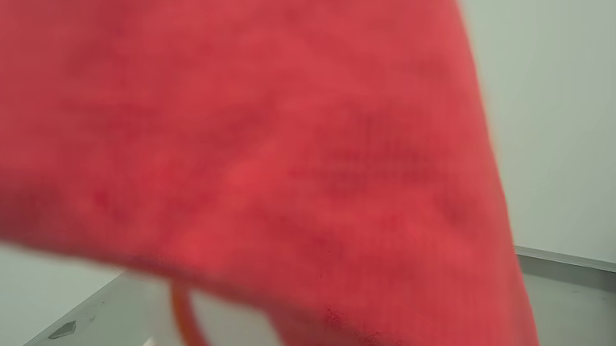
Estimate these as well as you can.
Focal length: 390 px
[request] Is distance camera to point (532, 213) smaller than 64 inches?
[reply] yes
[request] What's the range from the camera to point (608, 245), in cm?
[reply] 69.3
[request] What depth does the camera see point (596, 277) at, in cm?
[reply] 75.8
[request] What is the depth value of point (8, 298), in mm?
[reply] 642
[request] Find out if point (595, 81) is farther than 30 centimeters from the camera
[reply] yes
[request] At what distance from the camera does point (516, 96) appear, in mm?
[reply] 668
